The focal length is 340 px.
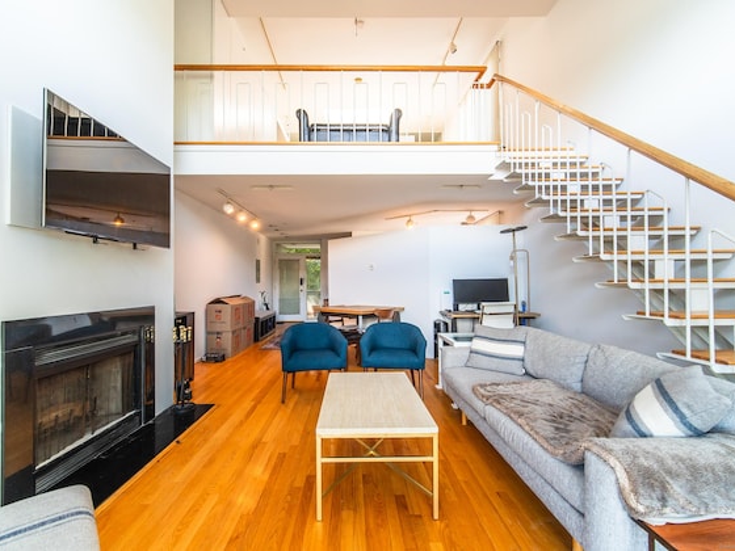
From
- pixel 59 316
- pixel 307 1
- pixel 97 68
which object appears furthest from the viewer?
pixel 307 1

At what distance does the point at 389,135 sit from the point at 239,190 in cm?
219

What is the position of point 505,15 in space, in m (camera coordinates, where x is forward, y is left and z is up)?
(4.74, -1.90, 3.59)

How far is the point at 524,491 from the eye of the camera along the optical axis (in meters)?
2.09

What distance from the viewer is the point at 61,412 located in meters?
2.10

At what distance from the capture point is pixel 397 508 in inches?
75.7

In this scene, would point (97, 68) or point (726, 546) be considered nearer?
point (726, 546)

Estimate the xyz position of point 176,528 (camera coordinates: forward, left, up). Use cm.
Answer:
(177, 100, -132)

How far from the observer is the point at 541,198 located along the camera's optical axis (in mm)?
3299

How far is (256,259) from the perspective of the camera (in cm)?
851

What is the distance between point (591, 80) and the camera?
153 inches

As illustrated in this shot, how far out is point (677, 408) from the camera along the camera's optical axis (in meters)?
1.47

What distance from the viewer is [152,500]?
1989 millimetres

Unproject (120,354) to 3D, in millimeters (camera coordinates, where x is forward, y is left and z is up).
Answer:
(2594, 1901, -609)

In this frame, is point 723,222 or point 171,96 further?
point 171,96

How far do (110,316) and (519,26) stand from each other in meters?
6.76

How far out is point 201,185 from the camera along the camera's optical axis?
4442 mm

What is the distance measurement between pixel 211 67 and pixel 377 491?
4.73 metres

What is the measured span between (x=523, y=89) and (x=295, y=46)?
14.0ft

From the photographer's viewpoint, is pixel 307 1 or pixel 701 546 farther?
pixel 307 1

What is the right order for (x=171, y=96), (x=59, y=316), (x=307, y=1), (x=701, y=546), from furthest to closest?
1. (x=307, y=1)
2. (x=171, y=96)
3. (x=59, y=316)
4. (x=701, y=546)

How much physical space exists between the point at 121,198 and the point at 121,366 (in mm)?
1310

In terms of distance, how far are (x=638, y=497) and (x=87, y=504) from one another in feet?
6.96
